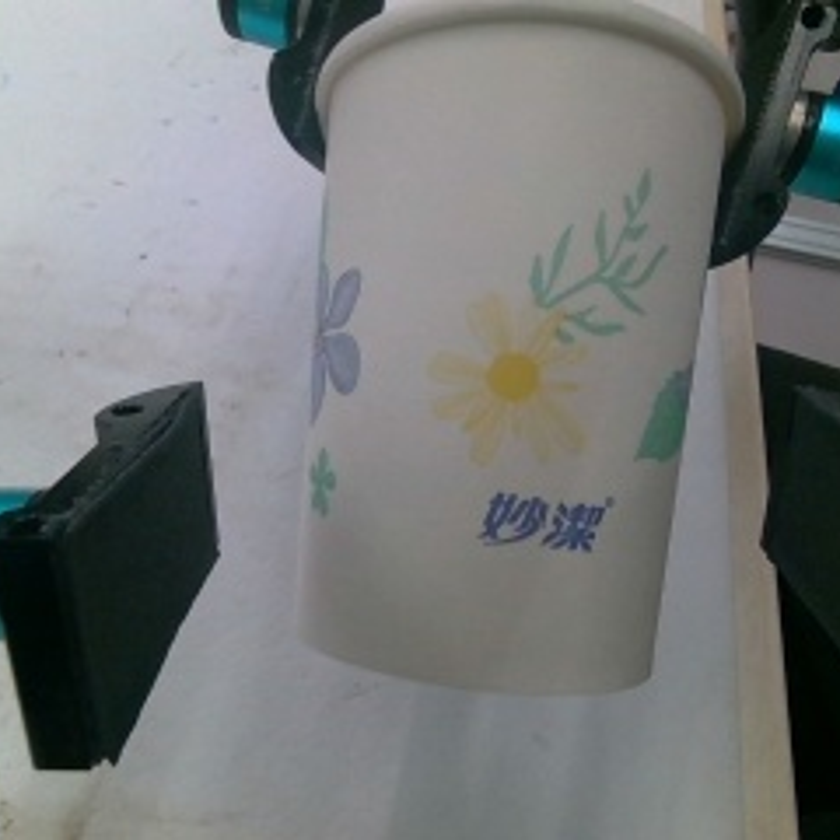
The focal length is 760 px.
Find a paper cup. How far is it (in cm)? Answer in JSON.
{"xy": [533, 120], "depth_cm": 8.9}
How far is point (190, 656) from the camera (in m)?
0.184
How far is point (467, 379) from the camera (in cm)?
9.1
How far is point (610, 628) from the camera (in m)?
0.097
